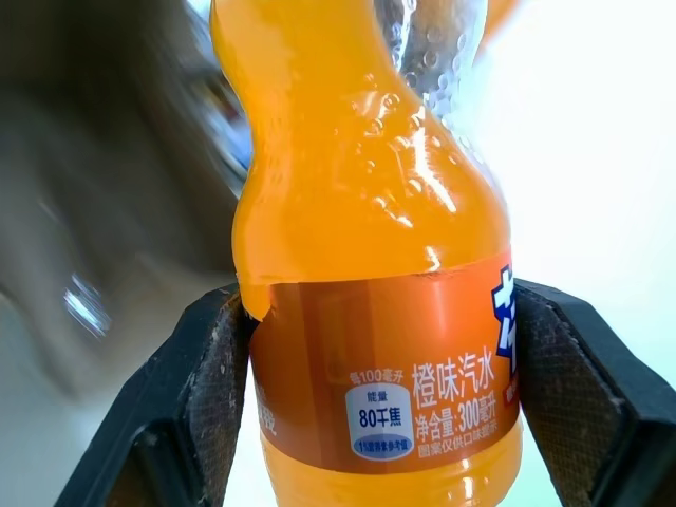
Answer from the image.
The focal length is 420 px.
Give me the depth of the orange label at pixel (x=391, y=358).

Approx. 69 millimetres.

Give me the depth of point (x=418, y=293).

Approx. 69 millimetres.

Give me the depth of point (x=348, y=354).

Approx. 70 millimetres.

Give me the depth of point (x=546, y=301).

Approx. 77 millimetres.

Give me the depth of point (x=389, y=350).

Approx. 69 millimetres.

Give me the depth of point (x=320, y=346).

Approx. 72 millimetres.

